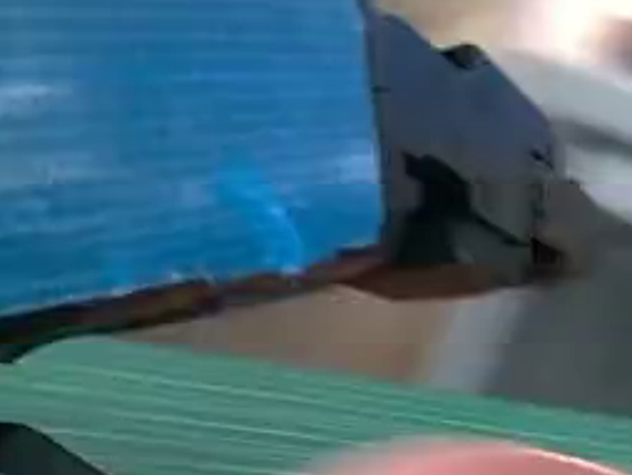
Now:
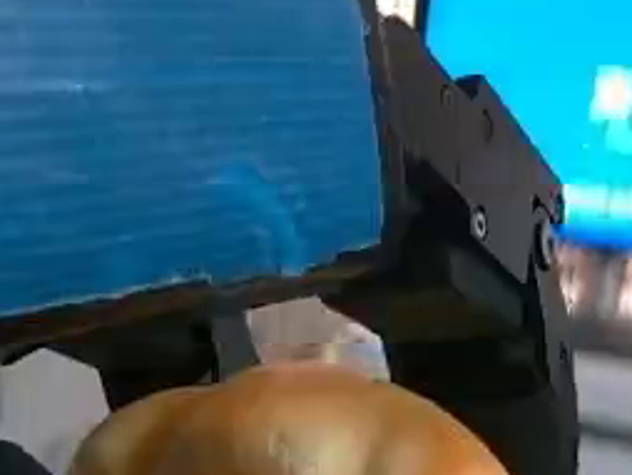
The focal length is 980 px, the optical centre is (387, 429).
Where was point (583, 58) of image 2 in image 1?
out of view
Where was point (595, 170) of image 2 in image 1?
out of view
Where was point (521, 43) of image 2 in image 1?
out of view
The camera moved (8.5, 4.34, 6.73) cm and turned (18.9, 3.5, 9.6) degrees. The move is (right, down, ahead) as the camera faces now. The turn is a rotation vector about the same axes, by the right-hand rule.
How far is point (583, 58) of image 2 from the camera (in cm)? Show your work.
Same point in image 1: out of view, so can't triangulate
Depth by eye: about 113.6 cm
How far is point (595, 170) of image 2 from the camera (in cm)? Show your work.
Same point in image 1: out of view, so can't triangulate
Depth by eye: about 115.8 cm
